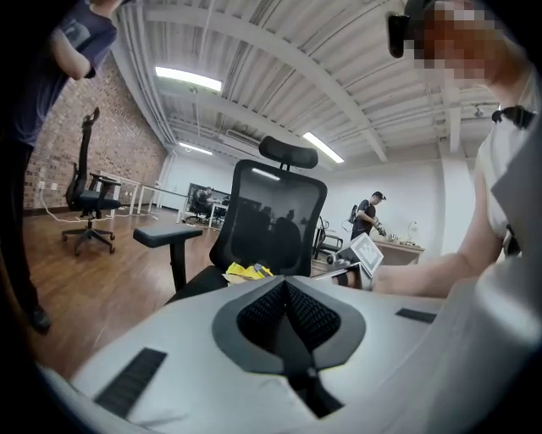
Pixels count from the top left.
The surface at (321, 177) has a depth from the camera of 4.07 metres.
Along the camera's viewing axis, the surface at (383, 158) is 2.46 metres out.
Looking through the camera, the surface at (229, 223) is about 0.55 metres away.
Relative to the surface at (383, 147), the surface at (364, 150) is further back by 0.48 metres.
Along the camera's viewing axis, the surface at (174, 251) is 0.28 metres out.
